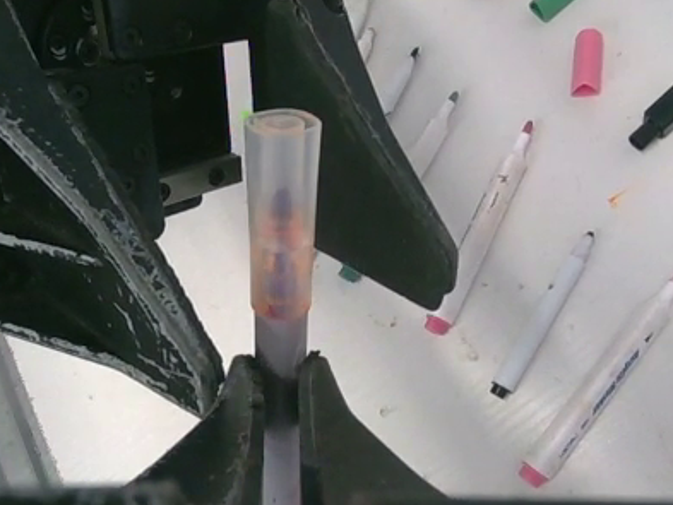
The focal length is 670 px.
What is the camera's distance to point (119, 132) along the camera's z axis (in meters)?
0.172

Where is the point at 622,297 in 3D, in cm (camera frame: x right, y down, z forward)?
(12.5, 2.0, 29.9)

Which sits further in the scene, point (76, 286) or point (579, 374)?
point (579, 374)

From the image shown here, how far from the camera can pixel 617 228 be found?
30.8cm

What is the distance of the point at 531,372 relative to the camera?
303 millimetres

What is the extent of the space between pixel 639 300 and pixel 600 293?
0.052 ft

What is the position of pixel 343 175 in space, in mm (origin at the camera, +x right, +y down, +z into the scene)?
(1, -19, 168)

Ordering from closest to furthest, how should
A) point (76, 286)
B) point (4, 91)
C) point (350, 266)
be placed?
point (4, 91) → point (76, 286) → point (350, 266)

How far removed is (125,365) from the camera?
13.6cm

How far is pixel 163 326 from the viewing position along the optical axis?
0.389ft

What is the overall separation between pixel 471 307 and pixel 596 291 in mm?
55

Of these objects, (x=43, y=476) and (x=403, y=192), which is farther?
(x=43, y=476)

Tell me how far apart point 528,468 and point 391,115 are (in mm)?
192

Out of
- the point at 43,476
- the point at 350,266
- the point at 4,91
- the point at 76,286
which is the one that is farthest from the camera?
the point at 43,476

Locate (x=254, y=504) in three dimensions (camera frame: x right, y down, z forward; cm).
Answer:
(-0.9, 2.7, 7.0)

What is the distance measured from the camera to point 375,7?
1.283ft

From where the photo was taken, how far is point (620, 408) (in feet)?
0.938

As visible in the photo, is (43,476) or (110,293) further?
(43,476)

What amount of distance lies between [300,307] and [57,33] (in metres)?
0.097

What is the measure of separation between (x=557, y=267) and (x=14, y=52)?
25.3cm

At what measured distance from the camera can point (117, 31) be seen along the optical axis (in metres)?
0.164

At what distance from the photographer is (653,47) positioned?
327 mm

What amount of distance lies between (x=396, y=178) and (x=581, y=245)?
0.584ft
